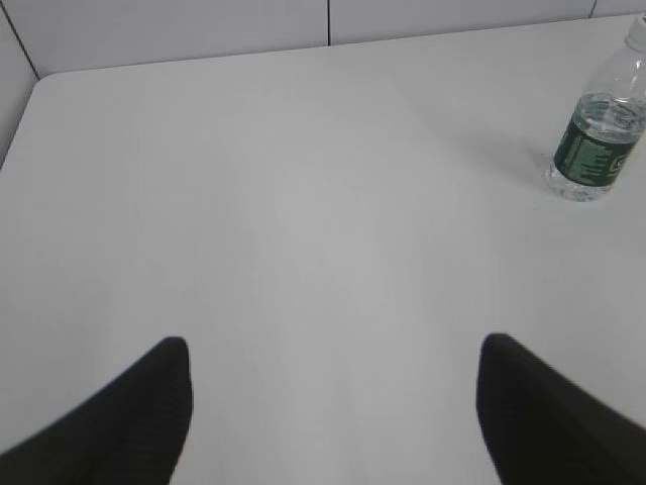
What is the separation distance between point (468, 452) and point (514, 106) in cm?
41.1

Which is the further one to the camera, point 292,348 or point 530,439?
point 292,348

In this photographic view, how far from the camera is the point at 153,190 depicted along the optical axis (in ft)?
1.67

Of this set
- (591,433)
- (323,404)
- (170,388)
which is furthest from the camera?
(323,404)

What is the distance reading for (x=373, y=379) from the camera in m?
0.36

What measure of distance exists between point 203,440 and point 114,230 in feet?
0.74

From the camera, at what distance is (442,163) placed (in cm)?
52.4

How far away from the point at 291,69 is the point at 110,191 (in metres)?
0.29

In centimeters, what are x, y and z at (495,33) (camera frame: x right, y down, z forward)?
(24.3, -27.1, 70.6)

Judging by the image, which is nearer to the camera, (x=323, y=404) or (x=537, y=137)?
(x=323, y=404)

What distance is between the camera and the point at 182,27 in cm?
66.1

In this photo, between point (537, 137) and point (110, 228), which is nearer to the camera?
point (110, 228)

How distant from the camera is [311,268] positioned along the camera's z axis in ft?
1.42

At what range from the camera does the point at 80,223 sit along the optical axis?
47.8cm

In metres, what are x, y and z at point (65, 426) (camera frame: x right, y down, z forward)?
(-0.039, 0.031, 0.077)

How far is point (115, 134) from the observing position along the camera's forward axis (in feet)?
1.89

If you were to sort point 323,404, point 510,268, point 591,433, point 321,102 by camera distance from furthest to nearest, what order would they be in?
point 321,102, point 510,268, point 323,404, point 591,433

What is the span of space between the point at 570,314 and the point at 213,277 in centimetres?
29.4

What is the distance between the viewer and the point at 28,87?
2.160ft

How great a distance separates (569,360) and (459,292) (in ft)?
0.30

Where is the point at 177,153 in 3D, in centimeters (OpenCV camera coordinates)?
(-16.1, -8.0, 54.8)

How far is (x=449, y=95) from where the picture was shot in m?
0.61

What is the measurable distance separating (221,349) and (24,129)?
0.40 metres
